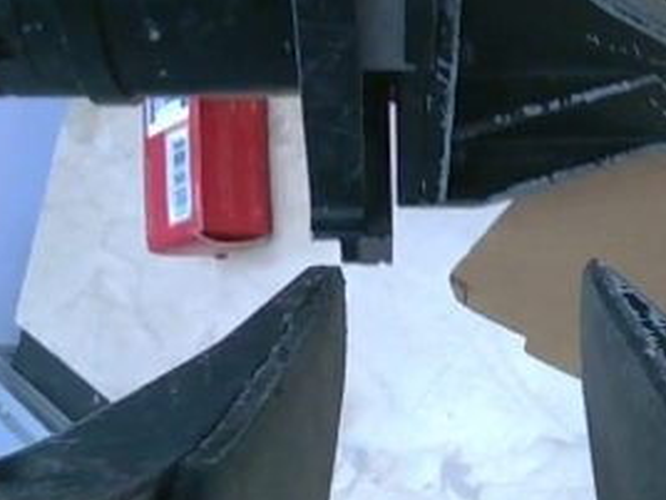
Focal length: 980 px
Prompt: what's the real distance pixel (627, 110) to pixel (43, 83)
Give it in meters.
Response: They're about 0.113 m apart.

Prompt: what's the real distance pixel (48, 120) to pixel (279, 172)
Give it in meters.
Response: They're about 0.276 m apart.

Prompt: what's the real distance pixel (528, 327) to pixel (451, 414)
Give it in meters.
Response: They're about 0.143 m apart.

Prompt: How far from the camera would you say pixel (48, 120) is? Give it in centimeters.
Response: Estimated at 69.4 cm.

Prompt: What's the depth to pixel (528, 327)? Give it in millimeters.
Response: About 247 mm from the camera.

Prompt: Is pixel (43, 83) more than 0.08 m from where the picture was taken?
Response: yes

